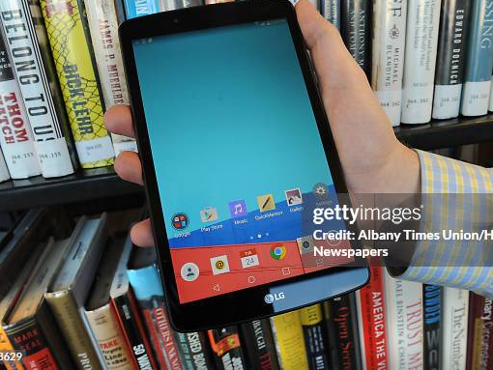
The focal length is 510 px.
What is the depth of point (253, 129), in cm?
34.5
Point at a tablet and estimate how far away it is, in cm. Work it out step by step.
Location: (235, 161)
Endpoints: (203, 8), (267, 315)
Apparent span = sqrt((267 - 203)^2 + (315 - 8)^2) = 314 px
True span: about 20.8 cm
Distance from the camera = focal length * true span / apparent span = 510 * 20.8 / 314 = 33.8 cm
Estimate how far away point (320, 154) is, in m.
0.342
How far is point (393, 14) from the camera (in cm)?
33.8
